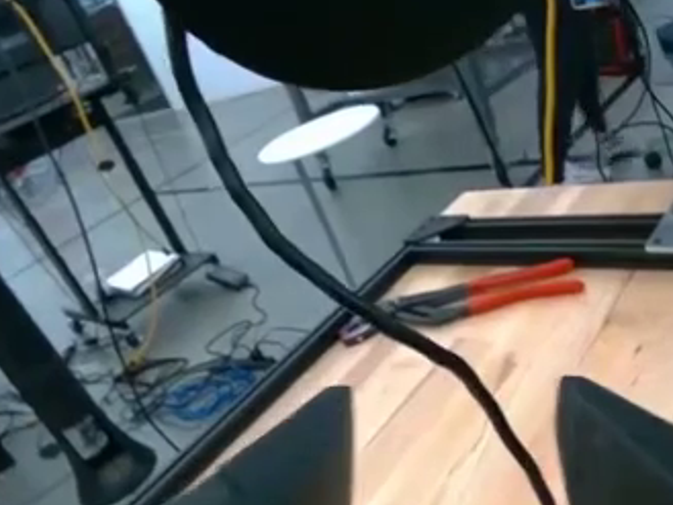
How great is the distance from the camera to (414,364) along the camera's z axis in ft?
2.05

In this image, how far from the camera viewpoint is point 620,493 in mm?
77

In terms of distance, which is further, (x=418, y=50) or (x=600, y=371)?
(x=600, y=371)

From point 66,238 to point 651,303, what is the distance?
137.76 inches

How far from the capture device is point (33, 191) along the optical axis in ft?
10.95

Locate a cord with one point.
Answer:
[457,369]

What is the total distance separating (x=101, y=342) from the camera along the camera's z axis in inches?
122.35

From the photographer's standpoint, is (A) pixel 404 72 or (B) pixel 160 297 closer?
(A) pixel 404 72

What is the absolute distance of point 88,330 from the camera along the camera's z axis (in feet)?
10.50

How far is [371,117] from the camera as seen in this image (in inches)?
83.51

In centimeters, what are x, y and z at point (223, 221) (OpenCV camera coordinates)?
(-65.5, -17.5, 405.2)

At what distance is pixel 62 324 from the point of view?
10.872 feet

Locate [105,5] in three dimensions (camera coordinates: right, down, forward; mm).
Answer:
(-1805, -1945, 5575)

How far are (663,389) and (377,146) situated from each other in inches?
148.15

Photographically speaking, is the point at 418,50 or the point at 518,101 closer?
the point at 418,50

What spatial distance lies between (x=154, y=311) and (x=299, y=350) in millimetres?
2577

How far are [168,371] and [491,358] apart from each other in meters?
2.23

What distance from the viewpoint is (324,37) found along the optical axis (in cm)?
9.2
